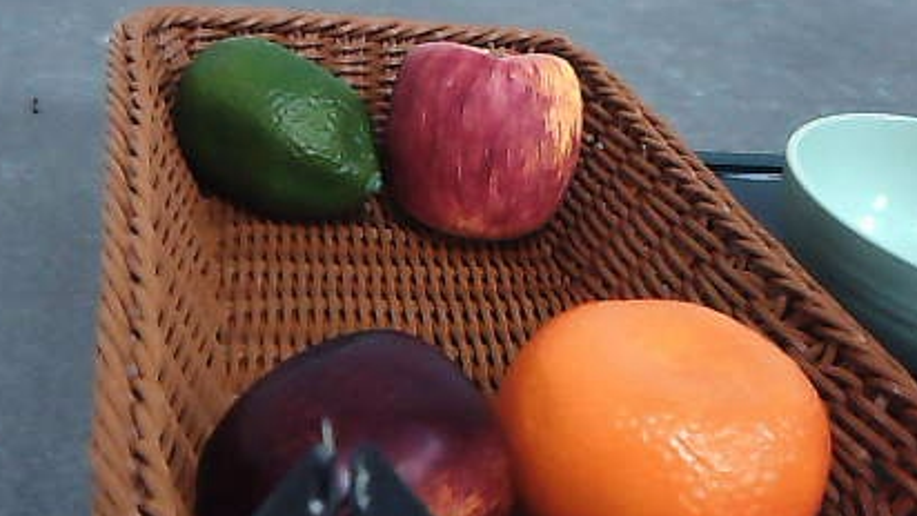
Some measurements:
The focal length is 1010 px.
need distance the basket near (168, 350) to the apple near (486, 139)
14.8 cm
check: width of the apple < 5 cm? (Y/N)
N
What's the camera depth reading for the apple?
33.9 cm
